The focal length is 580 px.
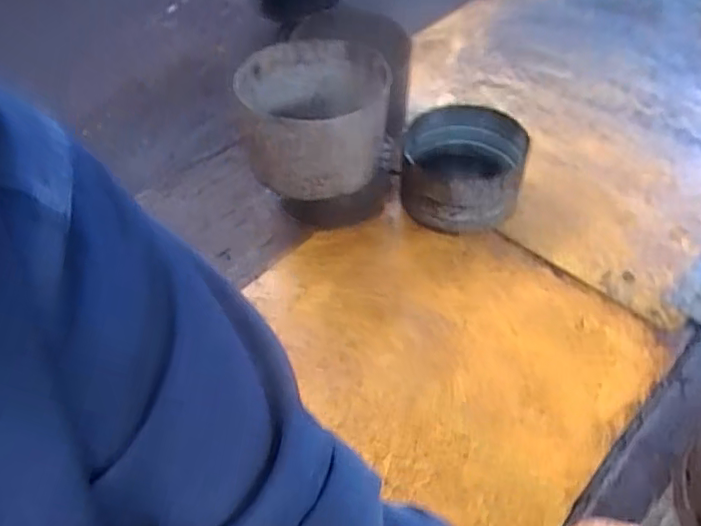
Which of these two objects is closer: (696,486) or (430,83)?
(696,486)

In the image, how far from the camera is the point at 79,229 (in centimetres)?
18.8

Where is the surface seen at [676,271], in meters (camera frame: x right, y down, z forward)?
(0.595, 0.016, 1.062)

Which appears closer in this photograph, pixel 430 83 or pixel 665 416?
pixel 665 416

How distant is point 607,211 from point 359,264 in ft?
1.685

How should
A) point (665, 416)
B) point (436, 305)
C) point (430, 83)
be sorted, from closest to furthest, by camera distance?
point (665, 416) → point (436, 305) → point (430, 83)

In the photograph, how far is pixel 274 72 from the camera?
123.4cm

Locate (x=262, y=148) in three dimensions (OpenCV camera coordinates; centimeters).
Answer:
(-16.2, -21.0, 106.8)

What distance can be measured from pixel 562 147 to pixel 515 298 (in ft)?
1.490

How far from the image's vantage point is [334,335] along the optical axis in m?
1.062

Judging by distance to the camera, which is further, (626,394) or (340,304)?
(340,304)

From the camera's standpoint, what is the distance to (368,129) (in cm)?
103.7

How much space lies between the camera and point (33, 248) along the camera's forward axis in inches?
6.91

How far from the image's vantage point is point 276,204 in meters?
1.266

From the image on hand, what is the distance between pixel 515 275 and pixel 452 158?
1.104 ft

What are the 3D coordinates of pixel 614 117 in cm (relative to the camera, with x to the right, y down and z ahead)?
(60.6, -33.3, 134.8)

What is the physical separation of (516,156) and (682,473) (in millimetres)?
663

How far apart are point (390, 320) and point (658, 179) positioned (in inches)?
25.61

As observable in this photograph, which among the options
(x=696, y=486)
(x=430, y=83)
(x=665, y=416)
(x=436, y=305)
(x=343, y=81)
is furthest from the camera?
(x=430, y=83)

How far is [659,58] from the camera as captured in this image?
4.582 feet

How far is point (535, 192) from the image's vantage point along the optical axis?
1247 millimetres

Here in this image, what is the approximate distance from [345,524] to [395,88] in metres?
0.984

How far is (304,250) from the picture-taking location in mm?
1175
